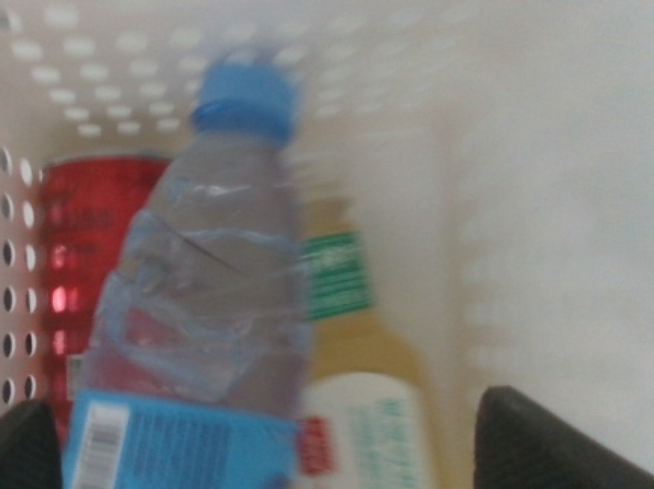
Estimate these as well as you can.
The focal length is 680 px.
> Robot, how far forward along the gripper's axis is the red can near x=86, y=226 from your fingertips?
6.0 in
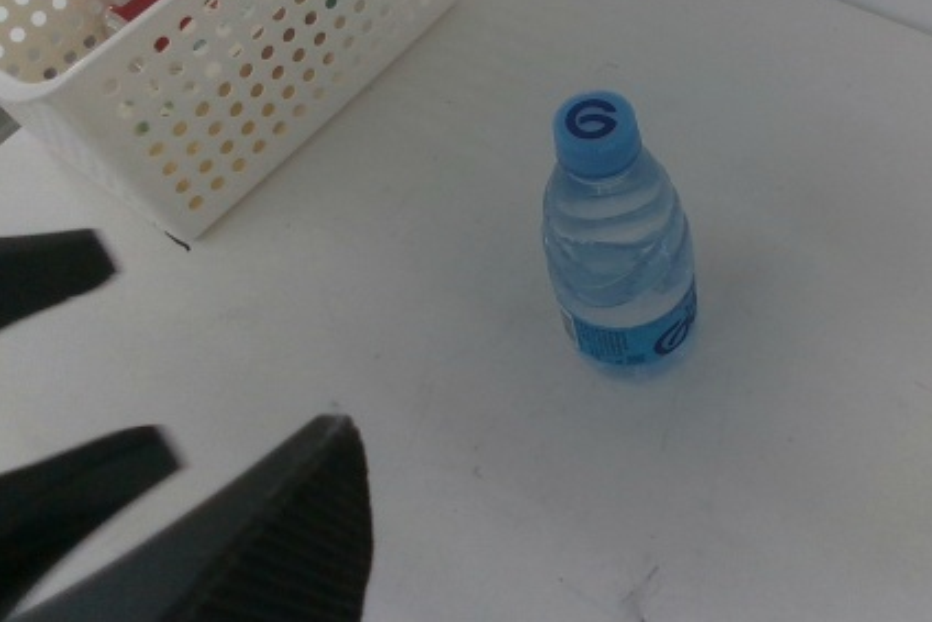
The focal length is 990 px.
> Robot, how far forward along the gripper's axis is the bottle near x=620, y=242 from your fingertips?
10.2 in
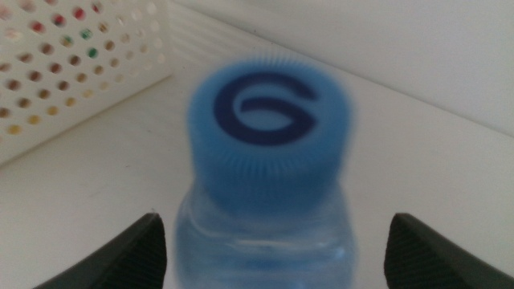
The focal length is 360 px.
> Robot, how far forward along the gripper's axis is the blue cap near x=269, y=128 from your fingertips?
8.0 in
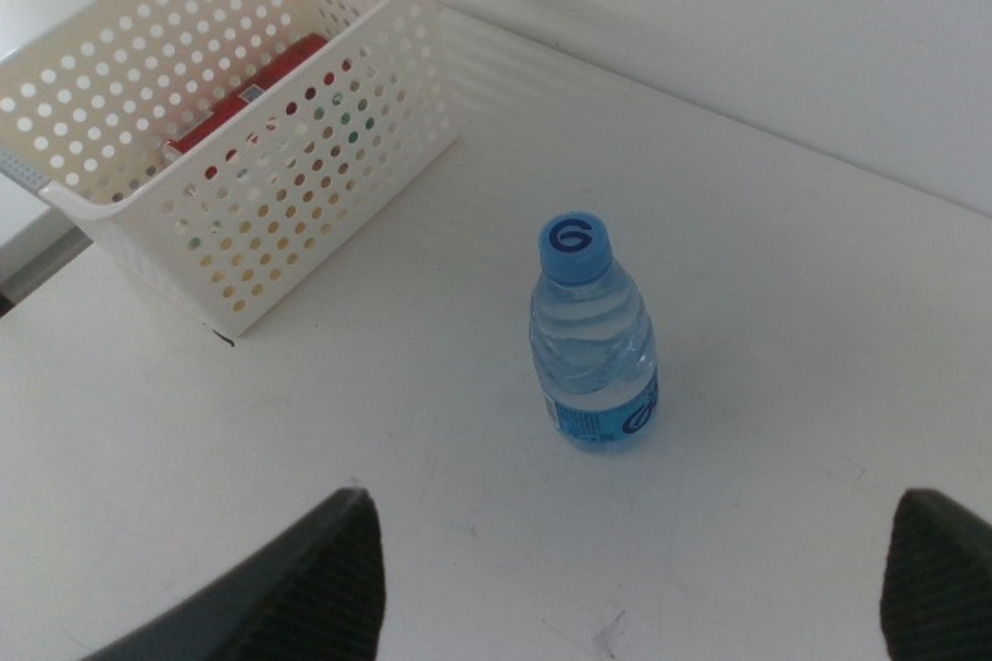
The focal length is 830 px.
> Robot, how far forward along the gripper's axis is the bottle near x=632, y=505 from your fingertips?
11.8 in
